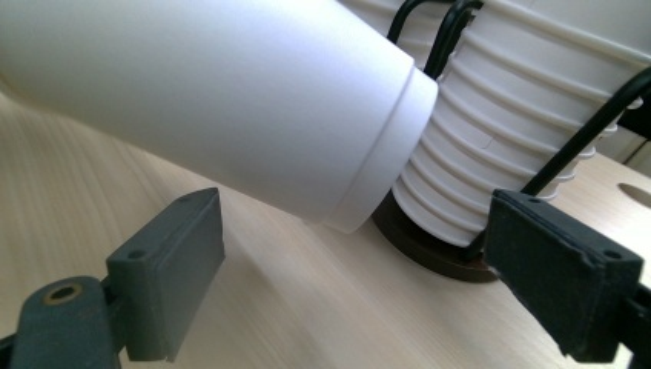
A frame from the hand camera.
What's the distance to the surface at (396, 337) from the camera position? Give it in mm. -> 151 millimetres
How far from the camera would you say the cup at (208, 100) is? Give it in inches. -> 3.4 inches
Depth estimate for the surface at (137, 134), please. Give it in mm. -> 94 millimetres
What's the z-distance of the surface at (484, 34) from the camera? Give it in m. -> 0.154 metres
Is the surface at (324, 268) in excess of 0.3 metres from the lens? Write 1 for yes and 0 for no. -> 0
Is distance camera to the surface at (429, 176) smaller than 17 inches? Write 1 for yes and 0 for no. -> 1
